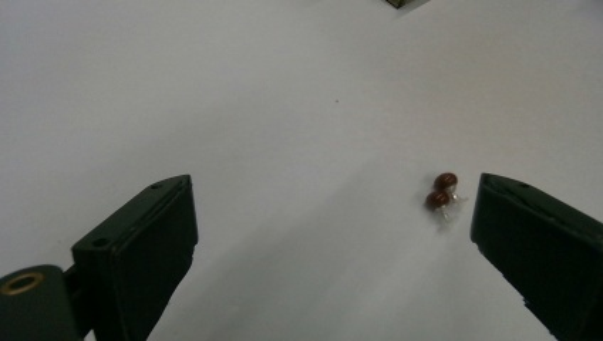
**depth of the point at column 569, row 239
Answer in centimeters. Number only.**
6.3

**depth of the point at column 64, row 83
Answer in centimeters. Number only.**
17.4

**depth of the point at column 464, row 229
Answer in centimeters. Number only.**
15.0

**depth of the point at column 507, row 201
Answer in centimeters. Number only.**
7.8

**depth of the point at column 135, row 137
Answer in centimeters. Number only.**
16.0

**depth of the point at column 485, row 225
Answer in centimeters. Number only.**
8.7

